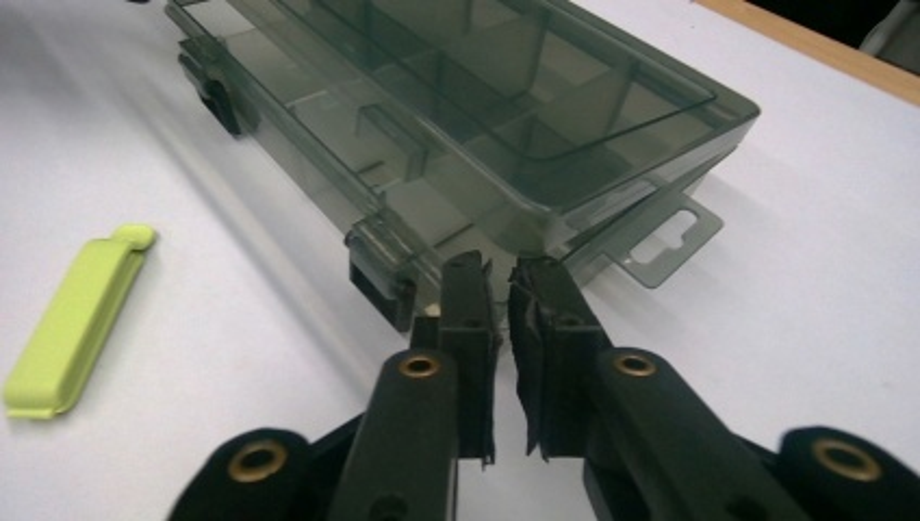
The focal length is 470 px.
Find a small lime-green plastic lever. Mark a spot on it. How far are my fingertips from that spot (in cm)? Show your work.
Where the fingertips would meet: at (496, 296), depth ≈ 11.2 cm
Small lime-green plastic lever: at (53, 370), depth ≈ 12.3 cm
Forward = object depth - fingertip depth = 12.3 - 11.2 = 1.1 cm
Right of the fingertips ≈ -11.6 cm
Down from the fingertips ≈ 2.0 cm
Straight-line distance = √(forward² + right² + down²) = √(1.1² + (-11.6)² + 2.0²) = 11.8 cm
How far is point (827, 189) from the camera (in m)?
0.216
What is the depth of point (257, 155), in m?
0.195
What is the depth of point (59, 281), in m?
0.151
